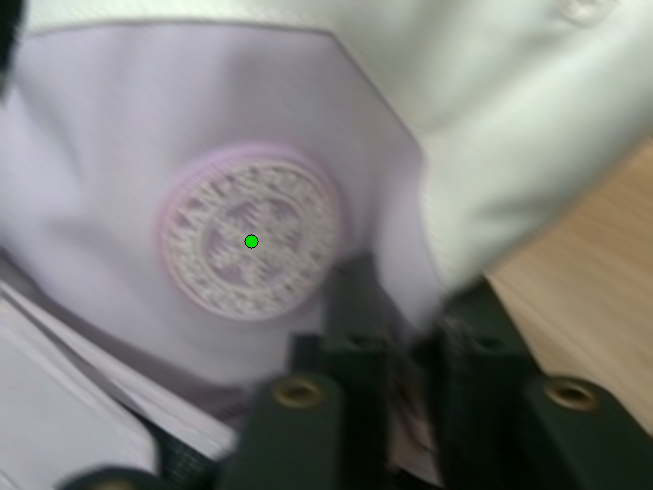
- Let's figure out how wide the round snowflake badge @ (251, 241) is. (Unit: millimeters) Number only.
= 24
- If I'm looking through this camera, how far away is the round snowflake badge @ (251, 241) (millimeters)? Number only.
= 83
